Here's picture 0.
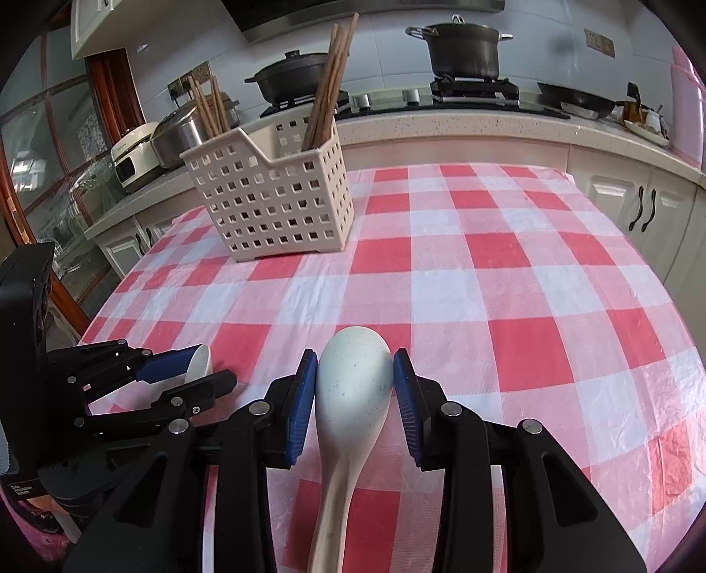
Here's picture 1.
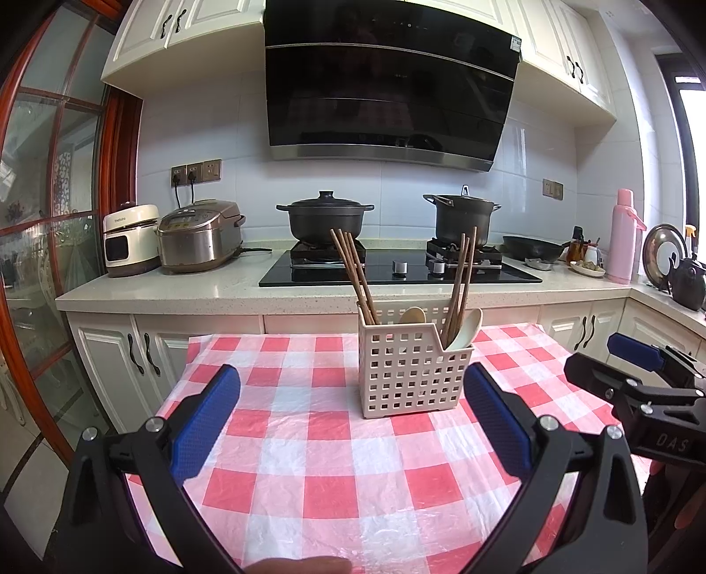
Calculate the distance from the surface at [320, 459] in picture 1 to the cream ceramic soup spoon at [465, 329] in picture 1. 25.3 cm
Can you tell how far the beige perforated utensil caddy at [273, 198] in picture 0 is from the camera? 24.1 cm
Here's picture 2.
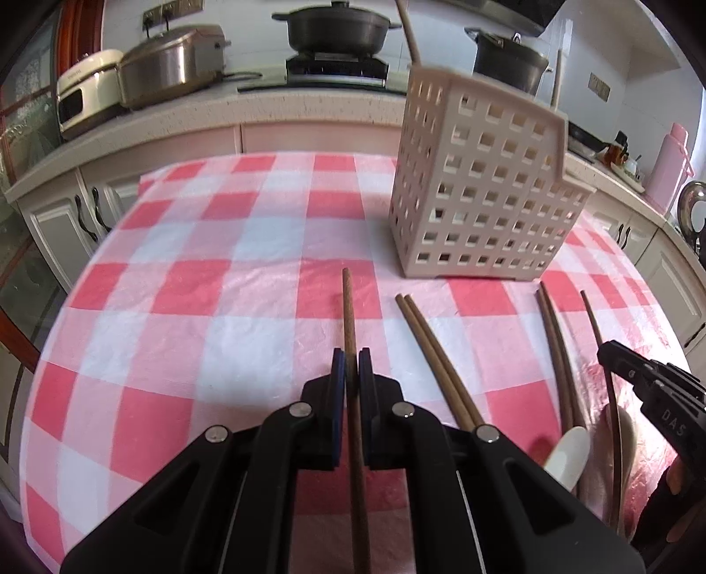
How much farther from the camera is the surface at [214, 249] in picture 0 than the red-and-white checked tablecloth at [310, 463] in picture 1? 8.3 cm
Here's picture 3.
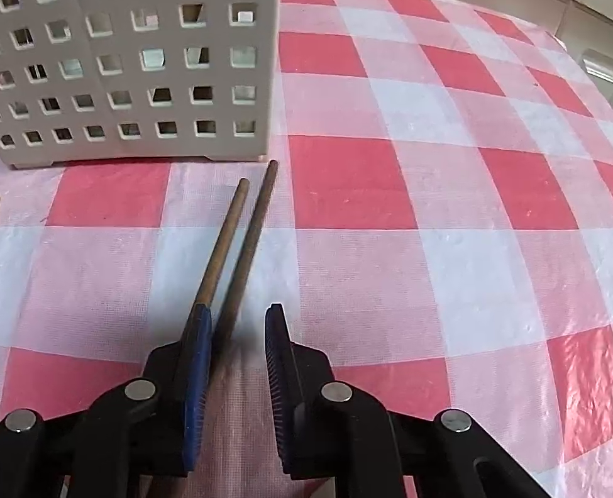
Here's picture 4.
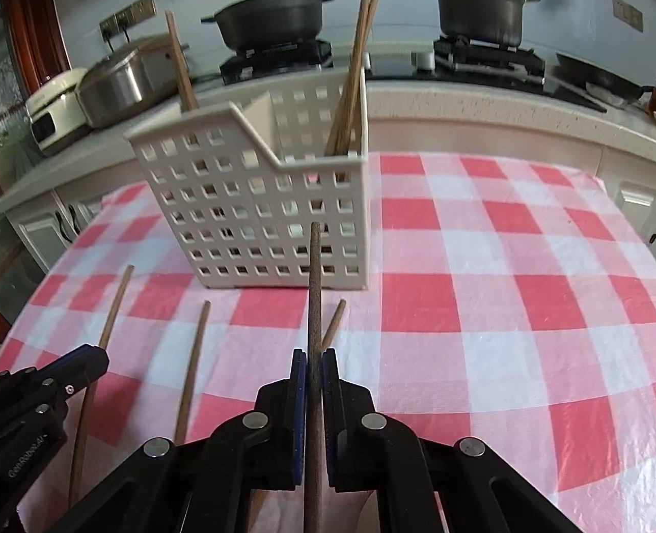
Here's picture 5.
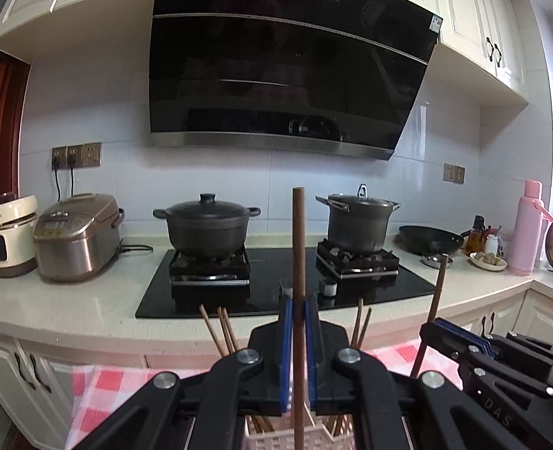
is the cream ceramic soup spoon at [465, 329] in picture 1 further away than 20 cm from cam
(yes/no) yes
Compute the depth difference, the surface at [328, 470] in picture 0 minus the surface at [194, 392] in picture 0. -3.4 cm
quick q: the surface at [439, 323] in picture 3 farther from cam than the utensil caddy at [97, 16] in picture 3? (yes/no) yes
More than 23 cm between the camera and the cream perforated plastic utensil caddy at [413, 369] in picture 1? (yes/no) yes
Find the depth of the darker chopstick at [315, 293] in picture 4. 15.6 cm
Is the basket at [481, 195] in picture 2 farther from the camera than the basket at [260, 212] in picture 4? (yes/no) no
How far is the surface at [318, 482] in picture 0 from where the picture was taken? 12.3 cm
